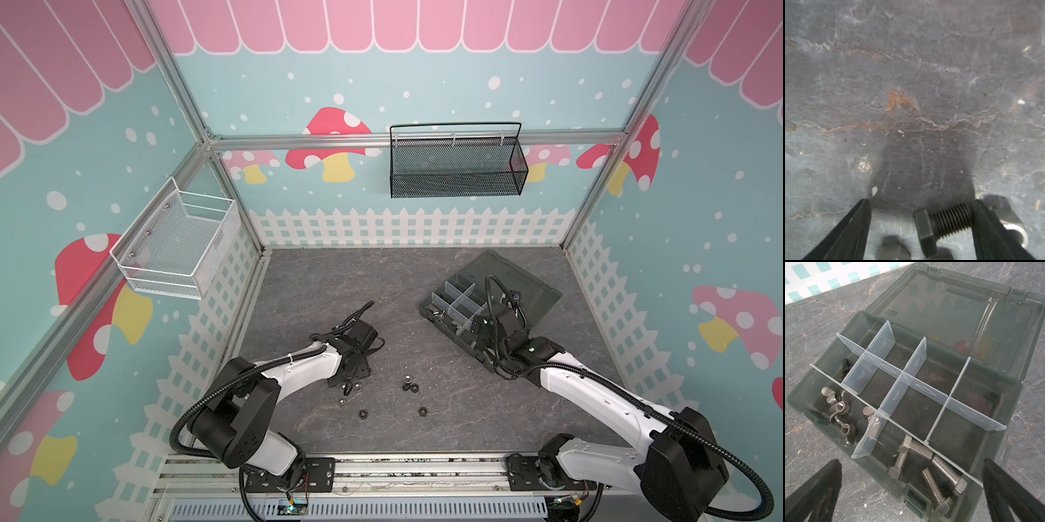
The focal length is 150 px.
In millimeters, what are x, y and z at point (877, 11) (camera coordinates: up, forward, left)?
(63, 81, 21)

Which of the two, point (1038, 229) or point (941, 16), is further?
point (1038, 229)

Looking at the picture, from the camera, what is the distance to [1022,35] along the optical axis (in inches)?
3.11

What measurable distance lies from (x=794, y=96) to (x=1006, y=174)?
0.14 meters

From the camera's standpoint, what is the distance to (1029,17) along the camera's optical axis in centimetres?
7.7

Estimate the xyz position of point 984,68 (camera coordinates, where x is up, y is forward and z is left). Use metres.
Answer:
(0.034, 0.083, -0.041)

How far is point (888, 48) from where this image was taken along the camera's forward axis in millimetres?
84

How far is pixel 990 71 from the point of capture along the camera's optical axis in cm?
8.3

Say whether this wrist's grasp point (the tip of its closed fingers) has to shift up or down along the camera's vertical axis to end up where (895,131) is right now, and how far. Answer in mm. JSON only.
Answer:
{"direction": "up", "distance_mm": 47}

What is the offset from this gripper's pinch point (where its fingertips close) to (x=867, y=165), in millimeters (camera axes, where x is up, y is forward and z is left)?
(26, 2, 33)

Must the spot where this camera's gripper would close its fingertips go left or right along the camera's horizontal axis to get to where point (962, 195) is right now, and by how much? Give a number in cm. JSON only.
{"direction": "right", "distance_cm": 3.1}

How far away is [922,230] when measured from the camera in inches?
3.29

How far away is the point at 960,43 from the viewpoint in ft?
0.27

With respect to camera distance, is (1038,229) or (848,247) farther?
(1038,229)

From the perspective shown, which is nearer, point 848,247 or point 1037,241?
point 848,247

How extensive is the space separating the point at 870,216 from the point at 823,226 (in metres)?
0.04

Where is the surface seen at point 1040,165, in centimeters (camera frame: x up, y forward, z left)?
(-2.1, 9.2, -8.1)

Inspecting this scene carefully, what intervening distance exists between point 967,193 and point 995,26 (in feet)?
0.32

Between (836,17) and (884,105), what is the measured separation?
0.05m

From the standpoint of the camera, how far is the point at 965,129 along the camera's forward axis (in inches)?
3.55

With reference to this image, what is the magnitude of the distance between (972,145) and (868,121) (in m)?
0.07

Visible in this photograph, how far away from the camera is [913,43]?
8.3cm

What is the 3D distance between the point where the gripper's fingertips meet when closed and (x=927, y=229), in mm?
14

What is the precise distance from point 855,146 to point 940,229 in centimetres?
7.1

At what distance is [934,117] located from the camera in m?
0.09
